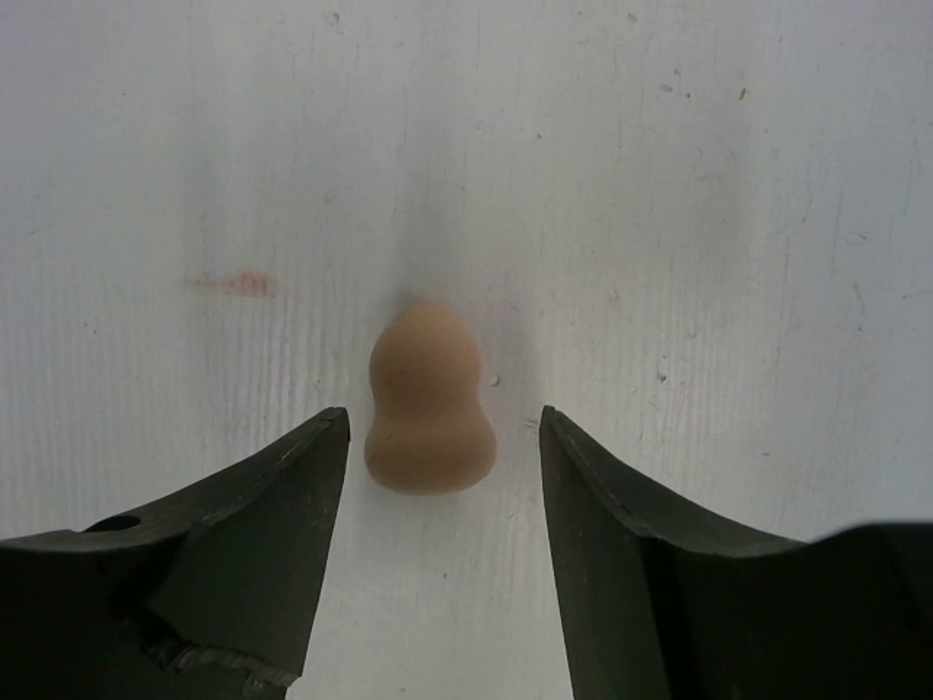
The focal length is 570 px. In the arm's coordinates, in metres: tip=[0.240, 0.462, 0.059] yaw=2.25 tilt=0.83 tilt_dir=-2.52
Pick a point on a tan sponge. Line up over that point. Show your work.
Tan sponge: pixel (429, 401)
Where the gripper would land: (442, 415)
Error right in the image: about -0.004 m
Error up in the image: about 0.005 m
Image right, in the arm's axes = (cos(yaw), sin(yaw)) = (cos(2.25), sin(2.25)) = (-0.628, 0.778)
Image up, in the arm's axes = (-sin(yaw), cos(yaw)) = (-0.778, -0.628)
Move = error right * image right + error up * image up = -0.004 * (-0.628, 0.778) + 0.005 * (-0.778, -0.628) = (-0.001, -0.006) m
New position = tip + move = (0.240, 0.462) + (-0.001, -0.006) = (0.239, 0.456) m
Distance to move = sqrt((-0.001)^2 + (-0.006)^2) = 0.006 m
Lined up already (within 0.02 m)? 0.006 < 0.02, so yes
